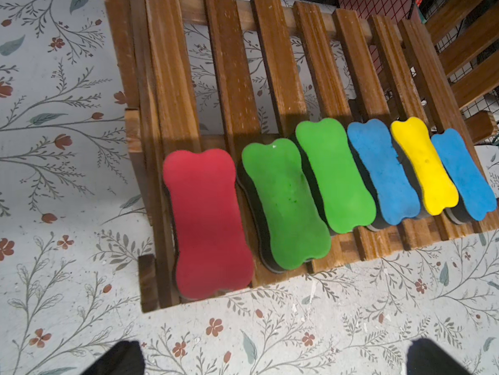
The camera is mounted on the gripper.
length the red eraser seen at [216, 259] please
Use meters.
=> 0.065 meters.
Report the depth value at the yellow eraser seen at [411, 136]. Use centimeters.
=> 20.7 centimeters.
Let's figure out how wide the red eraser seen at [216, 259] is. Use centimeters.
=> 3.2 centimeters.
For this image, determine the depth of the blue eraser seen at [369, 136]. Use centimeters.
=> 19.4 centimeters.
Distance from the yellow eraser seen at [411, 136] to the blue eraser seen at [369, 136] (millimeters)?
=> 37 millimeters.
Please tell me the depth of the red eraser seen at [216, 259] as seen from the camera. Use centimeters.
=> 13.4 centimeters.
